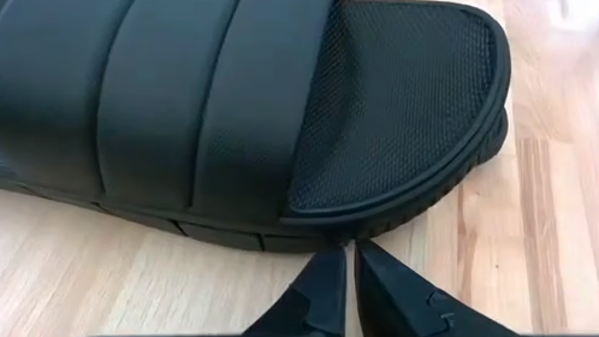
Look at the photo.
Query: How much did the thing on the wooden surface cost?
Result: I can't tell its price from the photo.
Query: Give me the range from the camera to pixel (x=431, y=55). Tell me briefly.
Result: The photo places pixel (x=431, y=55) at a depth of 14 cm.
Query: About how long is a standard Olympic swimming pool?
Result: 50 metres.
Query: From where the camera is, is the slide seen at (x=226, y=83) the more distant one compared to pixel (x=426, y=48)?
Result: nope
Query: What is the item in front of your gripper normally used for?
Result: Wearing on a foot.
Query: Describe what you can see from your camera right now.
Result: A black slip-on sandal with a wide, ribbed strap and a textured footbed lies on a pale wooden surface, filling much of the view. Two dark gripper fingers reach in from the bottom edge, with their tips close to the side of the sole. Light reflects off the wood toward the top right.
